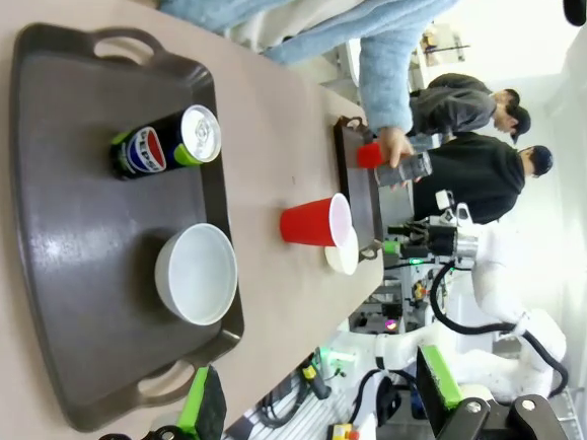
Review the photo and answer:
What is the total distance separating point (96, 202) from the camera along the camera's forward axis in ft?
1.153

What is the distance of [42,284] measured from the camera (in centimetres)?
28.6

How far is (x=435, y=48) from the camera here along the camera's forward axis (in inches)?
158.69

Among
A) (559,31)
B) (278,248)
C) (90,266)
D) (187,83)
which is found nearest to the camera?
(90,266)

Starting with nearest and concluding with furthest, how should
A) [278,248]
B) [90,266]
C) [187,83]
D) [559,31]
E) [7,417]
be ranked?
[7,417]
[90,266]
[187,83]
[278,248]
[559,31]

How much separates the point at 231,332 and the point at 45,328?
0.860ft

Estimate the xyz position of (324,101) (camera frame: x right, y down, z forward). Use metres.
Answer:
(0.084, -0.318, 0.953)

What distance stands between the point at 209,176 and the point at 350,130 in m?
0.625

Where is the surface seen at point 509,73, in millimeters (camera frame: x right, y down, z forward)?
(2437, -1667, 3440)

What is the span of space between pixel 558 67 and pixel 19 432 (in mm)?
4514

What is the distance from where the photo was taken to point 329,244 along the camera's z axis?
62.7 centimetres

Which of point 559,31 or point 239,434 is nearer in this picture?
point 239,434

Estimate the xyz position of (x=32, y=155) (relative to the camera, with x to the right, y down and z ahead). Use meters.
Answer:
(-0.245, -0.061, 0.282)

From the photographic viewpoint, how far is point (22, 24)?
0.254 metres

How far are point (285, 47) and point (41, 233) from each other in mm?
584

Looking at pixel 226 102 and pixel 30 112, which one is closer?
pixel 30 112

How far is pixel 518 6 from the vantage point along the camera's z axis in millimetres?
3056

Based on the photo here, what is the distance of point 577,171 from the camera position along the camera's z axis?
9.534ft

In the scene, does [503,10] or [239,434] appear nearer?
[239,434]

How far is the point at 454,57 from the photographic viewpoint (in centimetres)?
388.0

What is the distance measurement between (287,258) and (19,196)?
496mm

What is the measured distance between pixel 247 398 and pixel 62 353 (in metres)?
0.326

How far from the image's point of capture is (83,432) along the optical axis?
27.4 cm
